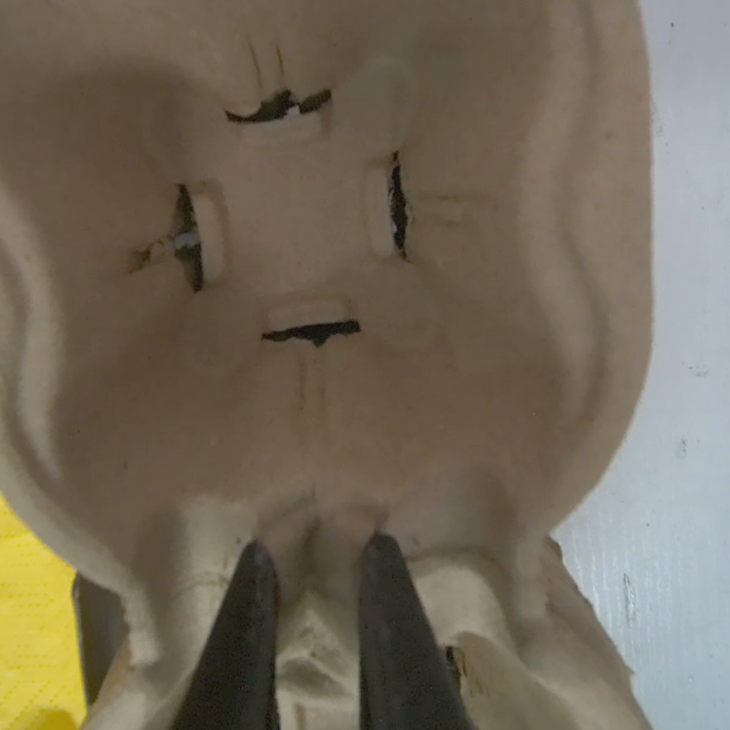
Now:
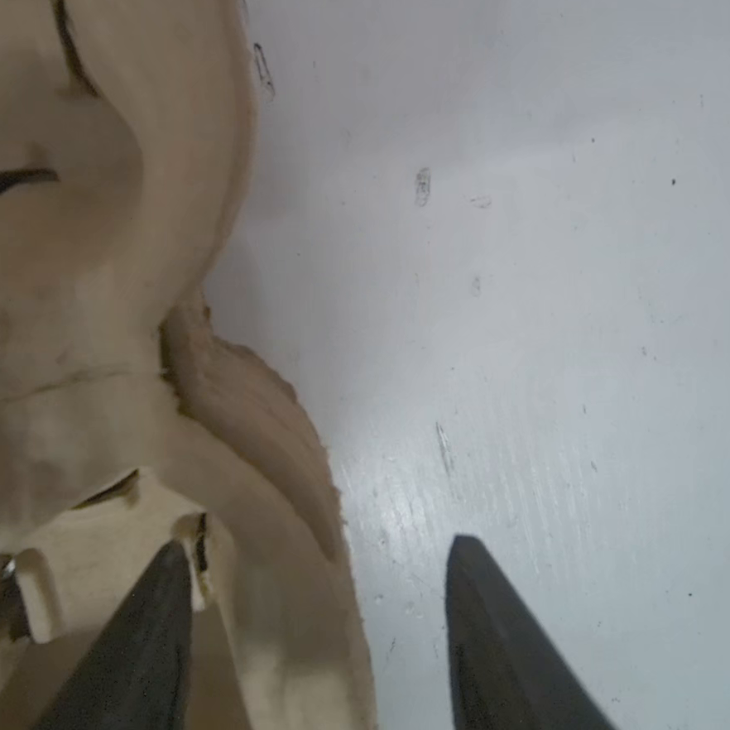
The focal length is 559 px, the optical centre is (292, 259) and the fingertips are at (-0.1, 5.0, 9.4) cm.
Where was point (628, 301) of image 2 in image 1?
out of view
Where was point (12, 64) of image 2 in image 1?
[337, 229]
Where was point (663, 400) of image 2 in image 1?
out of view
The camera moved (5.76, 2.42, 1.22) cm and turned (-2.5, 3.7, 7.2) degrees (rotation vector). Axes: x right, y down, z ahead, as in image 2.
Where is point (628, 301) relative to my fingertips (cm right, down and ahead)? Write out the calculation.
Same point in image 1: out of view, so can't triangulate
Estimated depth ≈ 17.2 cm
Right of the camera = (x - centre x) * depth / focal length = (628 - 292) * 17.2 / 559 = 10.3 cm
Down from the camera = (y - centre y) * depth / focal length = (301 - 259) * 17.2 / 559 = 1.3 cm
From the fingertips = (right, down, depth) - fingertips = (10.3, 1.3, 17.2) - (-0.1, 5.0, 9.4) = (10.4, -3.7, 7.8) cm
Between the fingers? no
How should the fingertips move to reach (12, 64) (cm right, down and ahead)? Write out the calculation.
Same point in image 1: (337, 229)
Lens distortion: small
Without the rotation = (337, 229) rotated by (2.5, -3.7, -7.2) degrees = (295, 201)
Shift in x = 295 - 12 = 283 px
Pixels from centre = 295 - 292 = 3 px
Depth = (focal length * move right - pixels from centre * move ahead) / shift = (559 * 5.76 - 3 * 1.22) / 283 = (3219.84 - 3.66) / 283 = 3216.18 / 283 = 11.4 cm
Right of the camera ≈ -5.8 cm
Down from the camera ≈ -3.8 cm
From the fingertips = (right, down, depth) - fingertips = (-5.8, -3.8, 11.4) - (-0.1, 5.0, 9.4) = (-5.7, -8.8, 2.0) cm
Between the fingers? no
